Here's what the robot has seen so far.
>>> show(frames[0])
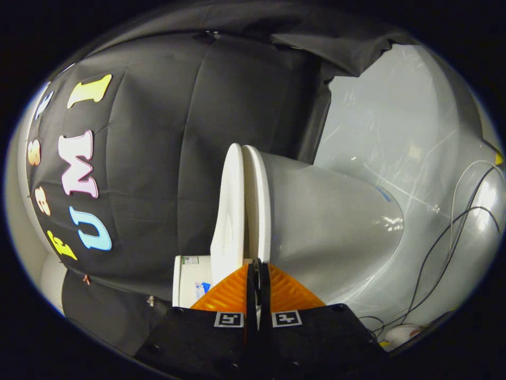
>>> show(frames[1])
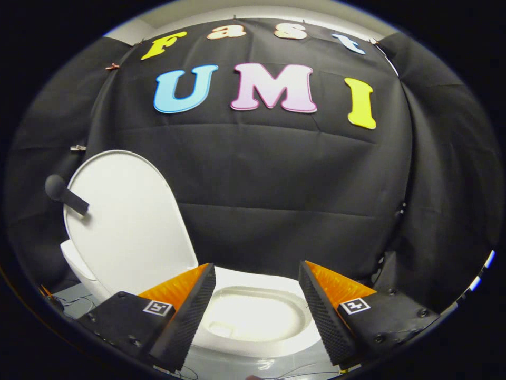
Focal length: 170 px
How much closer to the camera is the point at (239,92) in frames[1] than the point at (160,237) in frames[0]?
0.122 meters
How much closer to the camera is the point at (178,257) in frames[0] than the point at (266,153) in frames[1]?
0.127 meters
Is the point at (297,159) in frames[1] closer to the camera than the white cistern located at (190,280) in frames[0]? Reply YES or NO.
NO
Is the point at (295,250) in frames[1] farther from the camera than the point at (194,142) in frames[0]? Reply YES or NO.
YES
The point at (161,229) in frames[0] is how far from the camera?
0.753 meters
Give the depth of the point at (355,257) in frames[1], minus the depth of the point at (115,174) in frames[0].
0.141 meters
